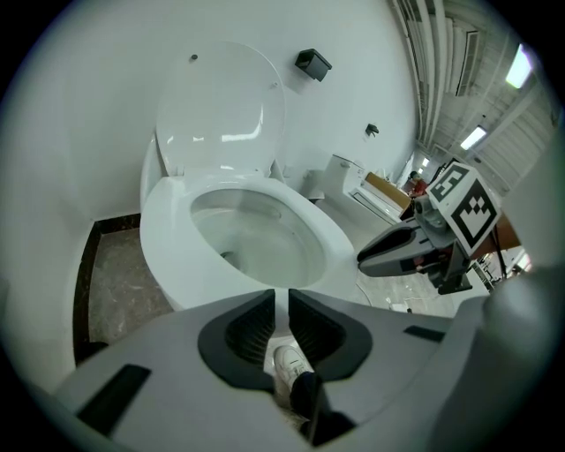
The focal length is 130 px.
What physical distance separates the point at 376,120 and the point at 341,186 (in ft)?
3.801

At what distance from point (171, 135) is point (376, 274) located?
488 mm

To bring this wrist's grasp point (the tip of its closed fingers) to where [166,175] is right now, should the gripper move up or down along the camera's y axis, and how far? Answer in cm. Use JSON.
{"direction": "up", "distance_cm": 18.1}

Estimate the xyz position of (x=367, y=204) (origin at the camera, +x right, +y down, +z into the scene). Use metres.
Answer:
(0.578, -0.135, 0.797)

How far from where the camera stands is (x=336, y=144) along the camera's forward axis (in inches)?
42.00

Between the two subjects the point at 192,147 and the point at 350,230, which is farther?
the point at 350,230

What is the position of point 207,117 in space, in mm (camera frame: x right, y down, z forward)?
(-192, -280, 268)

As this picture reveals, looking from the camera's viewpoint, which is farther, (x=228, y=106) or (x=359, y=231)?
(x=359, y=231)

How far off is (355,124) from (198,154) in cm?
140.0

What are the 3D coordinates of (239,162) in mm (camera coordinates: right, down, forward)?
(-130, -193, 386)

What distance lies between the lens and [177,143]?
0.247 m

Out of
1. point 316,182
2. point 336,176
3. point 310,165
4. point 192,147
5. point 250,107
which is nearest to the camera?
point 192,147

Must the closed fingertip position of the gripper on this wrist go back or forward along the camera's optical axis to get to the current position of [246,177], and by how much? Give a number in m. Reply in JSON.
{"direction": "forward", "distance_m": 0.264}

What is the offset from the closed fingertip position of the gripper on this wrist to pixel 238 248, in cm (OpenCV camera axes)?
(-15.7, 3.1, 34.0)

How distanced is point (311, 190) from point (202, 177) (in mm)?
1166

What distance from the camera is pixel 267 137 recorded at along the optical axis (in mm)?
392

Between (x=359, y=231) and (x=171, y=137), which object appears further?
(x=359, y=231)

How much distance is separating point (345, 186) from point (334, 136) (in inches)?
18.89

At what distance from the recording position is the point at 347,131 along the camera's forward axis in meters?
1.011

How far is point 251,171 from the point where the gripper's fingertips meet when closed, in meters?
0.389

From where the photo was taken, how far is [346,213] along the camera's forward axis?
37.52 inches

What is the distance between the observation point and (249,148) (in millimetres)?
383

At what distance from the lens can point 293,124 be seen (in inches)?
28.86

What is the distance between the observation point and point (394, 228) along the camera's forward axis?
0.606 ft

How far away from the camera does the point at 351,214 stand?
91.9cm

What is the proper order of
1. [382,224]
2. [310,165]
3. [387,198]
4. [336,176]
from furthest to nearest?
[387,198] → [310,165] → [336,176] → [382,224]

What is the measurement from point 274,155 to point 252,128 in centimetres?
11.9
